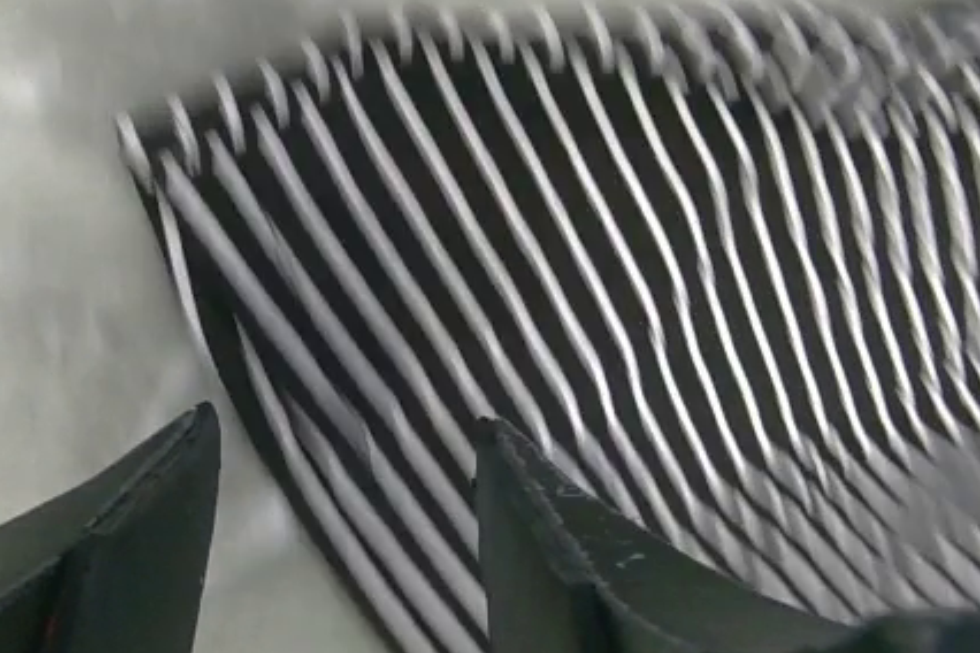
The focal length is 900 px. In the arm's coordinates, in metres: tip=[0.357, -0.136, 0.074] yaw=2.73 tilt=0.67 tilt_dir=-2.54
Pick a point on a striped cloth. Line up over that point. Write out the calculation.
Striped cloth: pixel (776, 263)
Where the gripper would land: (259, 332)
Gap right in the image ≈ 0.140 m
Gap up in the image ≈ 0.005 m
Image right, in the arm's axes = (cos(yaw), sin(yaw)) = (cos(2.73), sin(2.73)) = (-0.916, 0.400)
Image up, in the arm's axes = (-sin(yaw), cos(yaw)) = (-0.400, -0.916)
Move = gap right · image right + gap up · image up = 0.140 · (-0.916, 0.400) + 0.005 · (-0.400, -0.916) = (-0.130, 0.051) m
New position = tip + move = (0.357, -0.136) + (-0.130, 0.051) = (0.227, -0.085) m
Distance to move = √((-0.130)² + 0.051²) = 0.140 m
Lined up to begin with (within 0.02 m)? 0.140 ≥ 0.02, so no
